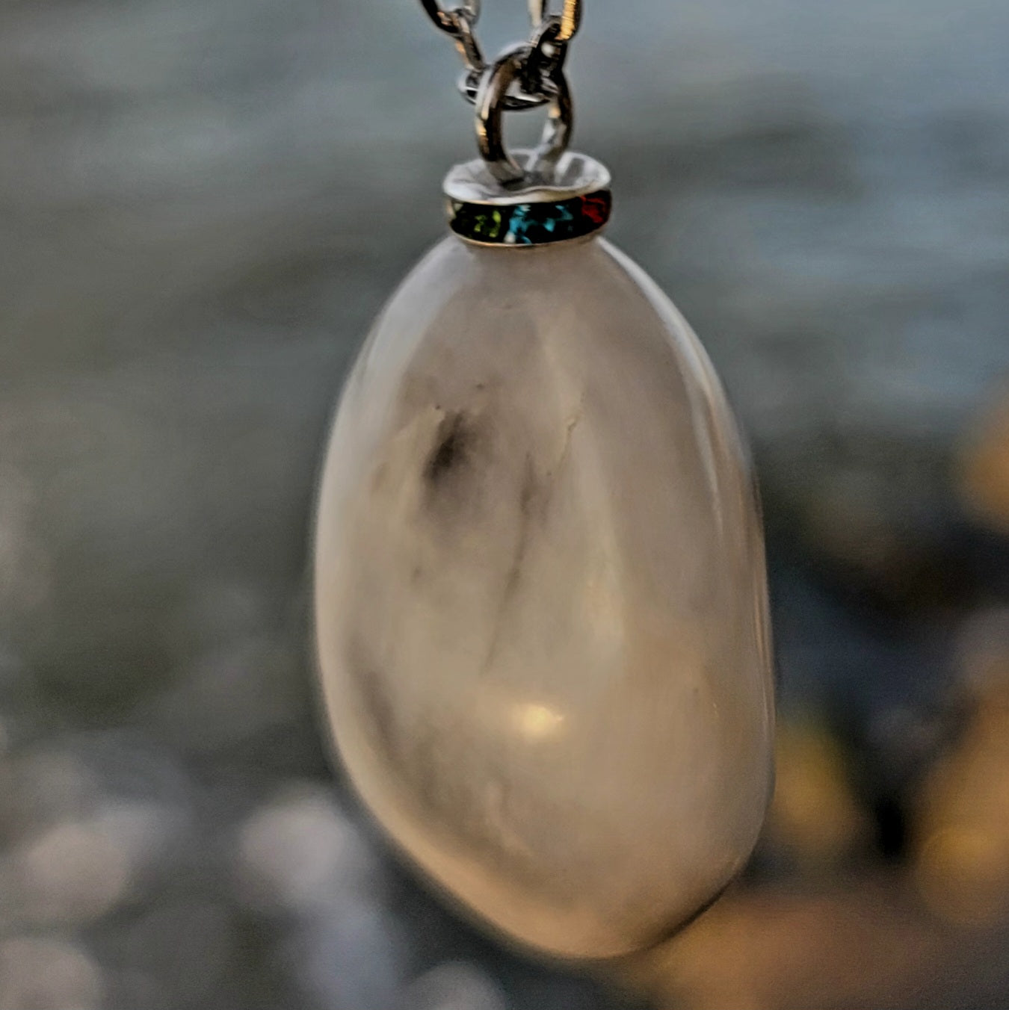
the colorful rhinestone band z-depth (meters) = 0.071
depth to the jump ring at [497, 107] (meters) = 0.072
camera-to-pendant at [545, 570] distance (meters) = 0.070
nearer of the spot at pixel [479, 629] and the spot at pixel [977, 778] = spot at pixel [479, 629]
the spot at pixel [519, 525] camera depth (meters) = 0.071
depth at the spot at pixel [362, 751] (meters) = 0.077
